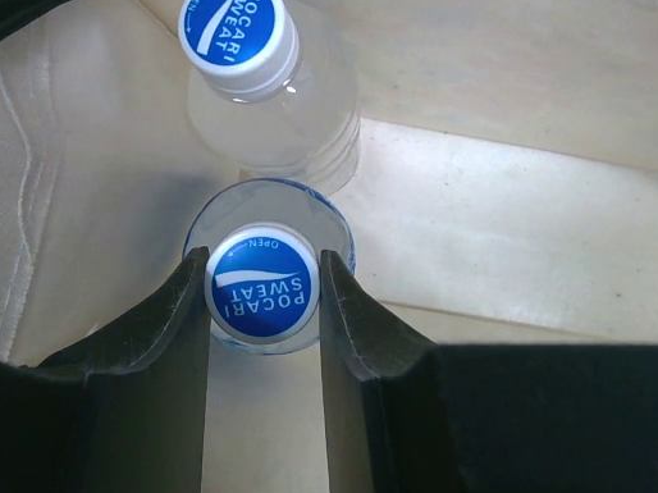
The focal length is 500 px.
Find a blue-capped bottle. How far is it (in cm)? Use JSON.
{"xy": [272, 88], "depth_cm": 14.5}
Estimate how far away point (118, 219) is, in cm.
14.7
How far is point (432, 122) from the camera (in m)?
0.307
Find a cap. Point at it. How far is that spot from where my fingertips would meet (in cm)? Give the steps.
Where the fingertips would meet: at (267, 261), depth: about 14.9 cm
Cap: at (237, 28), depth: about 12.8 cm
Ahead = object depth - fingertip depth = 12.8 - 14.9 = -2.1 cm
Right of the fingertips: about -0.7 cm
Down from the fingertips: about -6.2 cm
Distance = sqrt(ahead^2 + right^2 + down^2) = sqrt((-2.1)^2 + (-0.7)^2 + (-6.2)^2) = 6.6 cm
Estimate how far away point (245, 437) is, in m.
0.325
